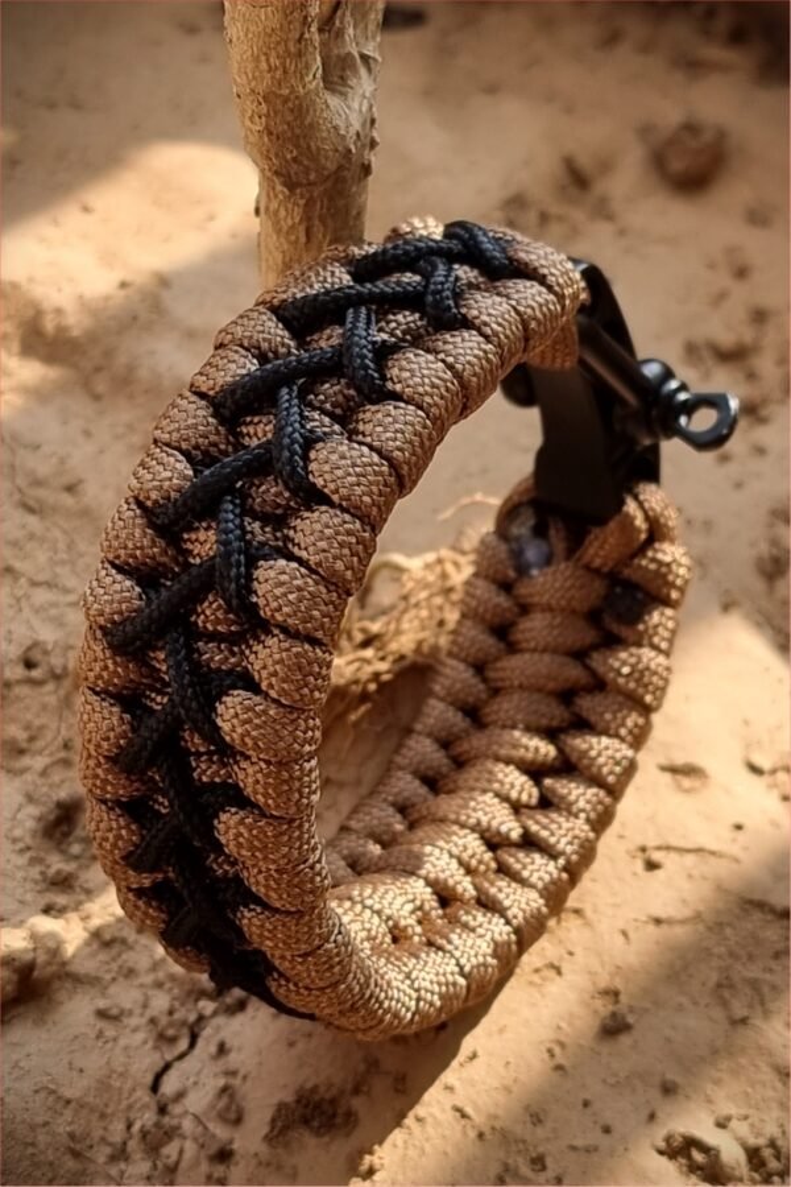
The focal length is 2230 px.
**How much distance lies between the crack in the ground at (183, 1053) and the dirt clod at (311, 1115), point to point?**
0.6 inches

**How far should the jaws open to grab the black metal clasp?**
1.0 inches

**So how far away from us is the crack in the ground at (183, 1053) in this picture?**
9.1 inches

